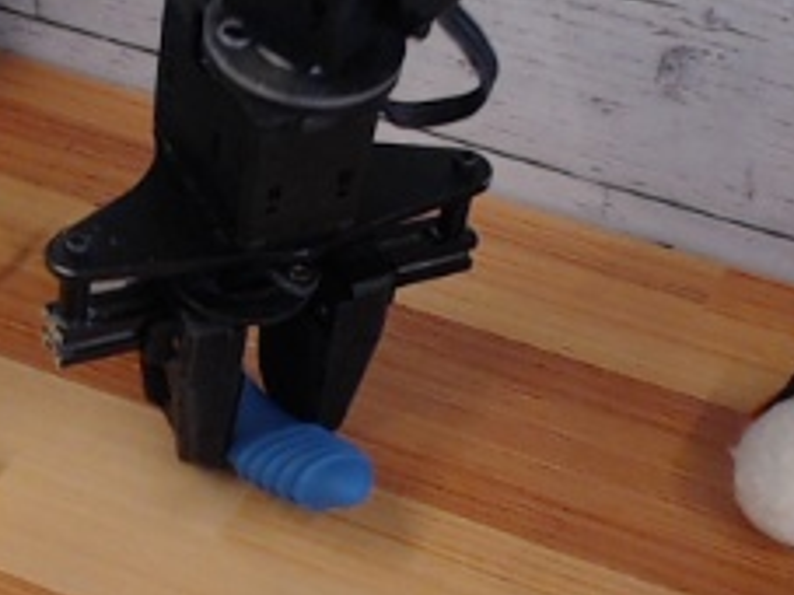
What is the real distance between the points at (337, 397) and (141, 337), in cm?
5.5
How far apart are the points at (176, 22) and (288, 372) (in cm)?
9.6
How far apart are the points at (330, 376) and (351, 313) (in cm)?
2.1
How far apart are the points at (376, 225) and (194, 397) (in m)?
0.05
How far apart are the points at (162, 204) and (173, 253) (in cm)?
1.5
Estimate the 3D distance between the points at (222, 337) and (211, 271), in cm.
1.8
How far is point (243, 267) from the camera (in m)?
0.46
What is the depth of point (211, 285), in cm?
45.0
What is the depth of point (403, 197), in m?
0.46
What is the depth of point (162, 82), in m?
0.45
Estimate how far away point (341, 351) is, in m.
0.47
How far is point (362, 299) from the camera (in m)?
0.46
